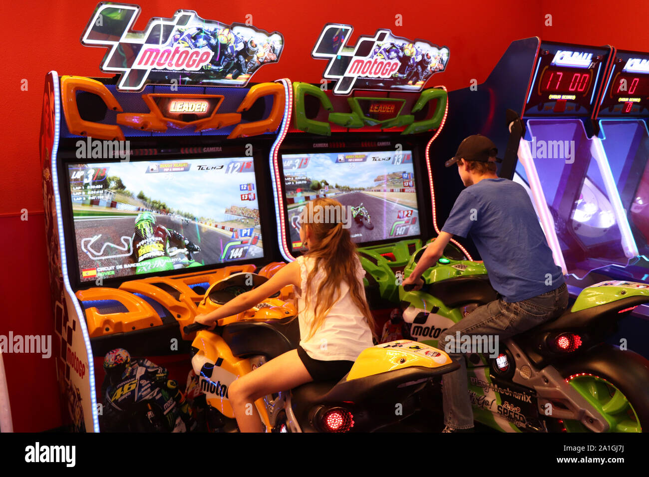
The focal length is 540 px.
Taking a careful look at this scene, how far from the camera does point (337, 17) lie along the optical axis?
14.9 feet

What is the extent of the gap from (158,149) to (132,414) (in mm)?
1399

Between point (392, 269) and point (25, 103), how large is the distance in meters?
2.47

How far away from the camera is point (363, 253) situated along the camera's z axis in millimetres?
3553

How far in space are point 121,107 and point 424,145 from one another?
84.3 inches

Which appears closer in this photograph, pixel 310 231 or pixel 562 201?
pixel 310 231

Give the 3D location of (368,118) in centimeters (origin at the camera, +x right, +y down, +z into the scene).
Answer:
(29, -77, 352)

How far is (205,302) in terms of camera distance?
2.65 m

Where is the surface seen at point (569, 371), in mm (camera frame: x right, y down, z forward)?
(1090, 592, 2424)

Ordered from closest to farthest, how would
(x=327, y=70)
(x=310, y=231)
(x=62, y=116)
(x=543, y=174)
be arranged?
(x=310, y=231) → (x=62, y=116) → (x=327, y=70) → (x=543, y=174)

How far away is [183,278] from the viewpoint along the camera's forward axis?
2971mm

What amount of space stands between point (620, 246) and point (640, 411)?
268cm

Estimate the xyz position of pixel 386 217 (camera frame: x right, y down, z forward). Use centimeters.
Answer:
(44, -15, 381)

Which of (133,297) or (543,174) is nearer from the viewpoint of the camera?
(133,297)

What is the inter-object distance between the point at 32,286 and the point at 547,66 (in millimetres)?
3540

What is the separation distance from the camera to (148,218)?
2.97 meters

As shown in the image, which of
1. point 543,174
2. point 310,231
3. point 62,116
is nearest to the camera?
point 310,231

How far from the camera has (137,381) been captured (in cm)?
253

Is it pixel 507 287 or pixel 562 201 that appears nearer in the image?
pixel 507 287

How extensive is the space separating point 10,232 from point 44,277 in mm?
326

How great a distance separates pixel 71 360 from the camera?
8.99 ft

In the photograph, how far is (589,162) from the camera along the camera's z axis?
441 centimetres

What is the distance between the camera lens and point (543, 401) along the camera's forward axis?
2.50m
